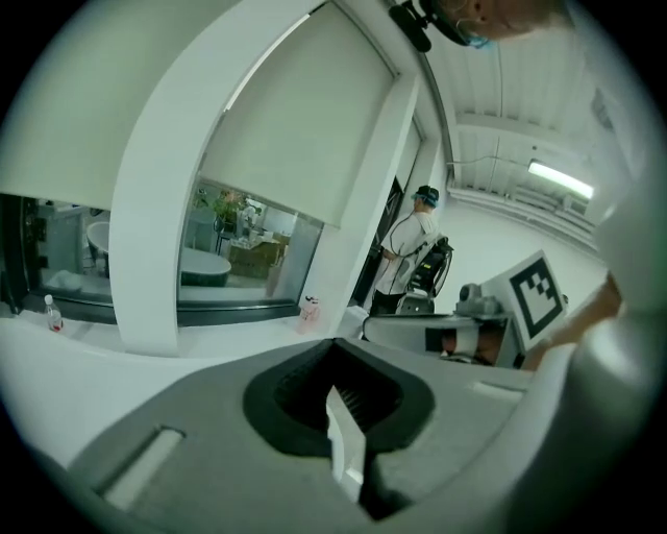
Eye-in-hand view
**Question:** Can you tell me which is farther away, pixel column 430, row 167 or the pink bottle seen at column 309, row 311?
Options: pixel column 430, row 167 | the pink bottle seen at column 309, row 311
**Answer:** pixel column 430, row 167

**Question:** How far away from the viewer does pixel column 254, row 138 sit?
Options: 14.9 centimetres | 26.3 centimetres | 46.3 centimetres
**Answer:** 46.3 centimetres

**Question:** Need to know if pixel column 224, row 171 is further from the camera than pixel column 334, row 247.
Options: No | Yes
**Answer:** No

